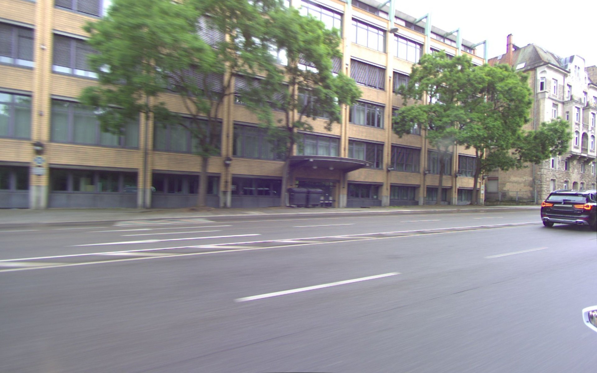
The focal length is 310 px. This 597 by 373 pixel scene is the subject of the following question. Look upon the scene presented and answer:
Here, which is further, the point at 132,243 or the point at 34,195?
the point at 34,195

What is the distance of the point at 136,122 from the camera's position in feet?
73.6

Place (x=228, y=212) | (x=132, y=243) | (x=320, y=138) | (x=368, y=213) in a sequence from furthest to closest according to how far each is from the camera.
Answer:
(x=320, y=138) > (x=368, y=213) > (x=228, y=212) > (x=132, y=243)

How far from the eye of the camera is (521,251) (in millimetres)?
7598

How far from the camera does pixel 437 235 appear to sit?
9668mm

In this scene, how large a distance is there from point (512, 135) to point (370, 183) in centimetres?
1534

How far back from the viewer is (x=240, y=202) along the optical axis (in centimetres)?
2594

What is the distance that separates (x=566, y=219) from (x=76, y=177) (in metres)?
30.8

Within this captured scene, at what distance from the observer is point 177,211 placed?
56.1 feet

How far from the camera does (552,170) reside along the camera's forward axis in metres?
42.7

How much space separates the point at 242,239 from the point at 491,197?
4807cm

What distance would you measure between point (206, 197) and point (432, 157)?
27.8m

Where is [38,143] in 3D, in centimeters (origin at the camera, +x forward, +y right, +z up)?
(1873, -1603, 265)

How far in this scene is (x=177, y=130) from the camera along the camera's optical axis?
23.8 m

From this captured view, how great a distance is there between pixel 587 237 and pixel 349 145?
2324cm

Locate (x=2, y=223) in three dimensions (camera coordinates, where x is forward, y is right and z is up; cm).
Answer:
(1194, -1164, -132)

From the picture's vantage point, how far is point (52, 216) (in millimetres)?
14820

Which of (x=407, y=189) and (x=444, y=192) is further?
(x=444, y=192)

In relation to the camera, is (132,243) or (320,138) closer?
(132,243)

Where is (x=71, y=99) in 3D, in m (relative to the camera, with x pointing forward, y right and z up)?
(20.13, -15.10, 5.68)

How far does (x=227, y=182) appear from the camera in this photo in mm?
24976

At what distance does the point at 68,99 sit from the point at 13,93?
2.77m

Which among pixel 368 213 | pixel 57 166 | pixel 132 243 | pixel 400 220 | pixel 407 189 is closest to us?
pixel 132 243
